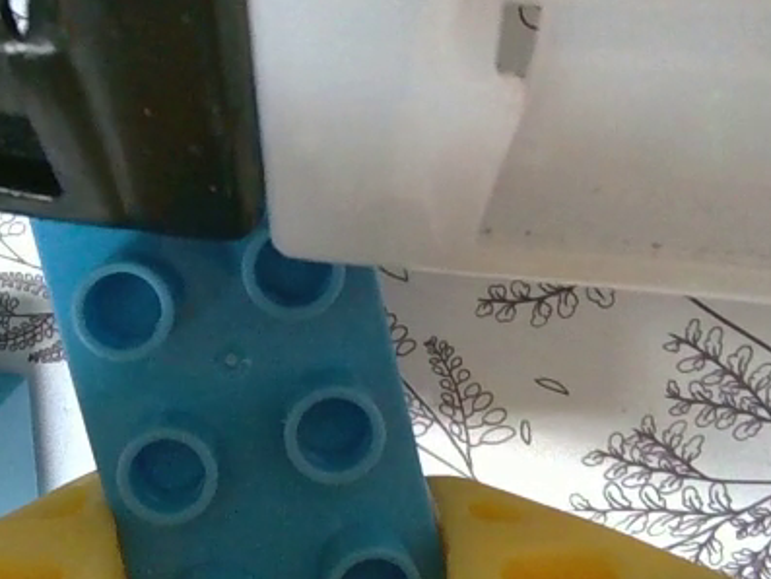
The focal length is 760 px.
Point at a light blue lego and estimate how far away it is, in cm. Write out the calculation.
Position in the image: (263, 469)
Opposite edges: (96, 458), (399, 383)
Size in the image = √((399 − 96)² + (458 − 383)²) = 312 px
Physical size ≈ 3.1 cm
Distance from the camera = focal length × physical size / size in the image = 760 × 3.1 / 312 = 7.6 cm
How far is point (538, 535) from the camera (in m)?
0.074
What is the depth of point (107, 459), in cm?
7.6
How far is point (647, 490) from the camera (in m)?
0.109
